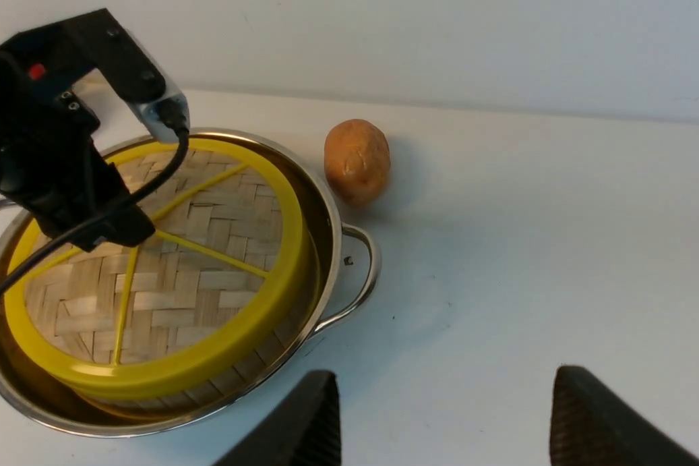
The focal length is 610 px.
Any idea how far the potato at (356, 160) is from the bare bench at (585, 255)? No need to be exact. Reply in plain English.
Going straight from the potato at (356, 160) to the bare bench at (585, 255) covers 22 cm.
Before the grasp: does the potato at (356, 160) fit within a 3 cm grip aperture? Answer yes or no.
no
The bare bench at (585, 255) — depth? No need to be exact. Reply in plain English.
In this image, the depth of the bare bench at (585, 255) is roughly 55 cm.
